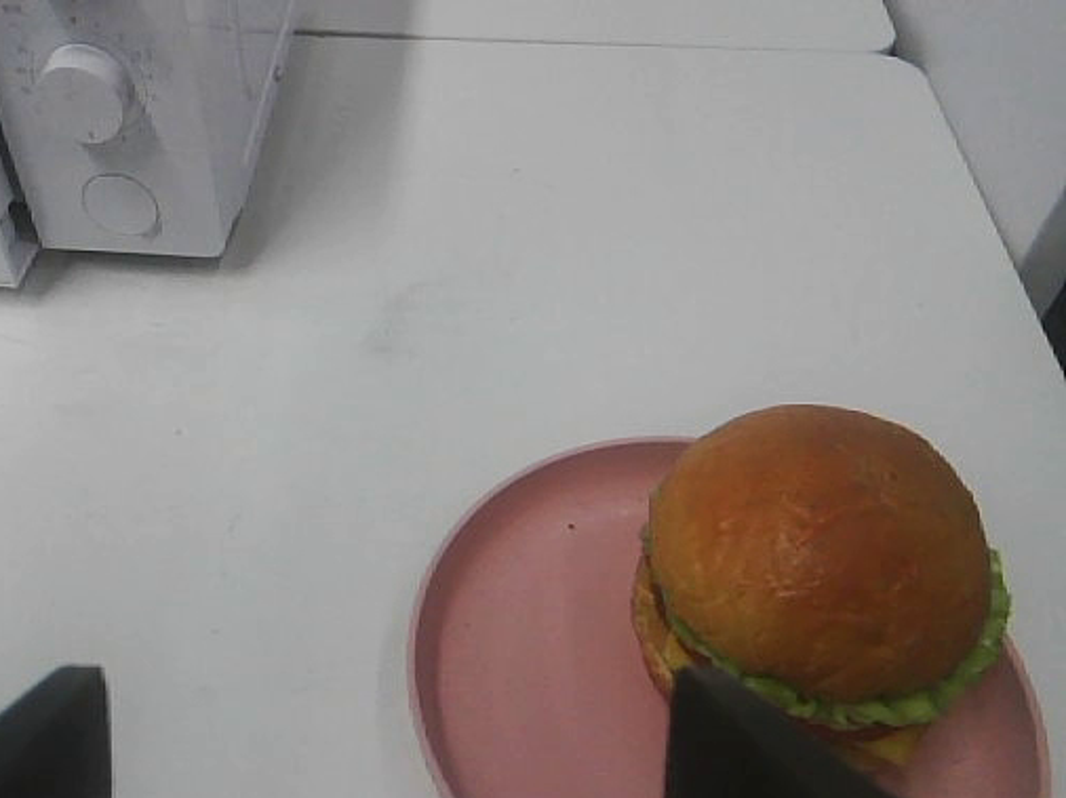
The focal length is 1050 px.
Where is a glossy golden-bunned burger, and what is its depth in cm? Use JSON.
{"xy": [816, 580], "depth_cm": 27.8}
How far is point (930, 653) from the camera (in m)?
0.283
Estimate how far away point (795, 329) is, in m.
0.505
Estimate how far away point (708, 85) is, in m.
0.642
